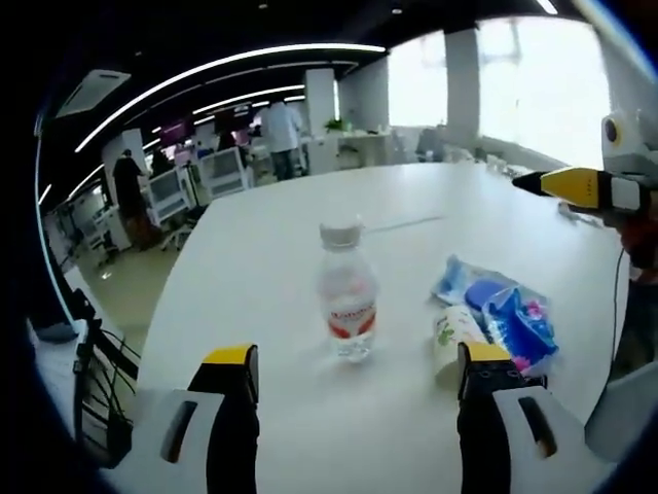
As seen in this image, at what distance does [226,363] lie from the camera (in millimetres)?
79

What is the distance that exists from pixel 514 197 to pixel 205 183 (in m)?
2.67

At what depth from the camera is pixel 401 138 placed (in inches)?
118.83

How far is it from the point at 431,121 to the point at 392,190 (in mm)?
3048

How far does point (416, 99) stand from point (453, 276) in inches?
150.43

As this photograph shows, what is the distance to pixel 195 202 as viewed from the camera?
2.70 metres

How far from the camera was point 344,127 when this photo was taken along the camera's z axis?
3021 mm

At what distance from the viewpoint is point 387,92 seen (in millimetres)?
3487

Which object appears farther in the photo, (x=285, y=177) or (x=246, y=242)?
(x=285, y=177)

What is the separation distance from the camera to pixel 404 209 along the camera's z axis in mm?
595

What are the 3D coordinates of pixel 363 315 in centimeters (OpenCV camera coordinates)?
(1.2, 5.4, 18.8)

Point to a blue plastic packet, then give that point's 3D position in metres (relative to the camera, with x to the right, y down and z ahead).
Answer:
(502, 309), at (0.215, 0.077, 0.248)

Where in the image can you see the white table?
[257,257]

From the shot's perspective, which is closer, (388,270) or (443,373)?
(443,373)

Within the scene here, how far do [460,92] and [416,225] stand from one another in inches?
113.41

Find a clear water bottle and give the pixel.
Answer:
(345, 291)

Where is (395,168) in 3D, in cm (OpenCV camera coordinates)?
(22.5, -43.1, 101.8)

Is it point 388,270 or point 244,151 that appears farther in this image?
point 244,151

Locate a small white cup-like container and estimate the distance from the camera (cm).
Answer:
(452, 334), 20.0 cm

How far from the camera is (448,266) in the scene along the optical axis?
1.119ft

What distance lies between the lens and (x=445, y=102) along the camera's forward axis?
2393 mm
